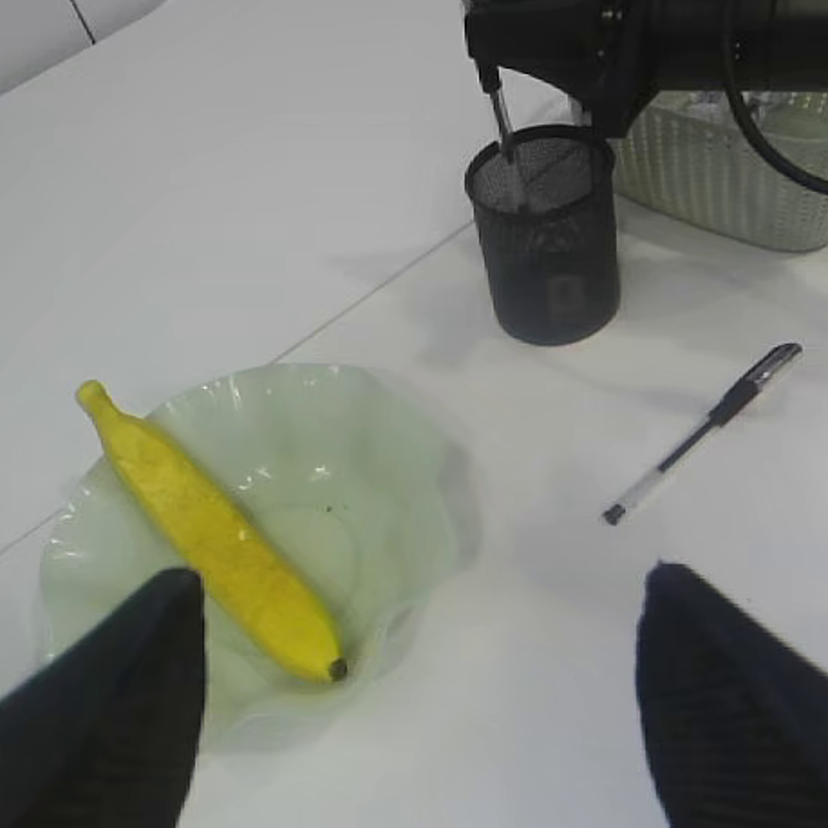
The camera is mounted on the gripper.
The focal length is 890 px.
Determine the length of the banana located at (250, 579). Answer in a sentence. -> The longest measurement of the banana located at (250, 579) is around 19.7 cm.
